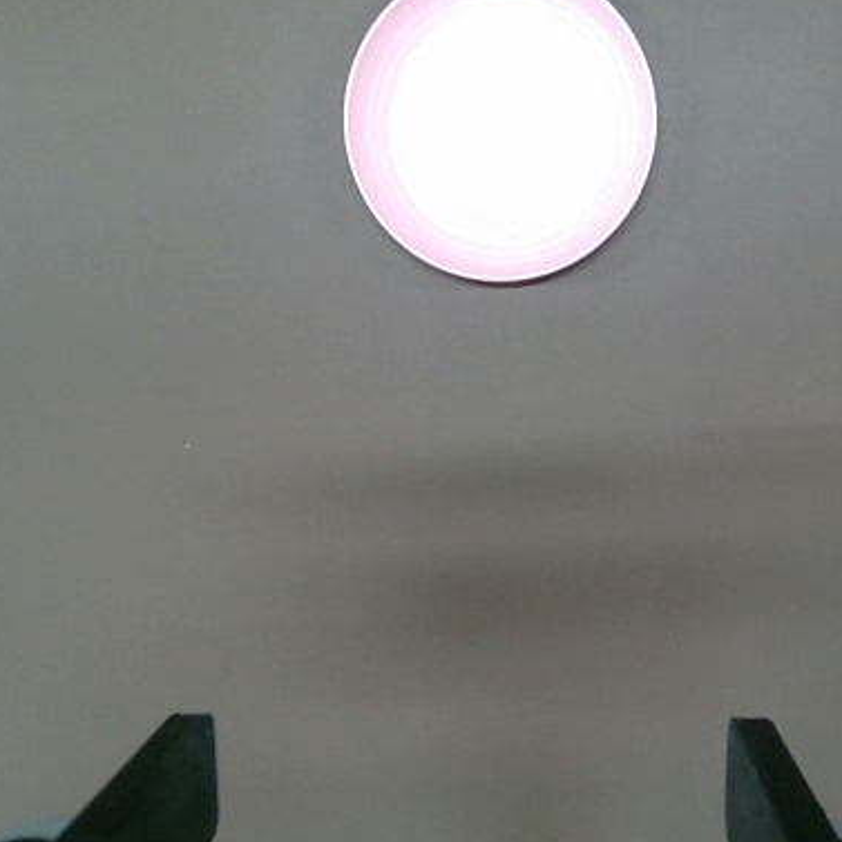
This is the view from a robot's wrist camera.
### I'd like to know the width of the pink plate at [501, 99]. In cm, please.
It's about 19.6 cm across.

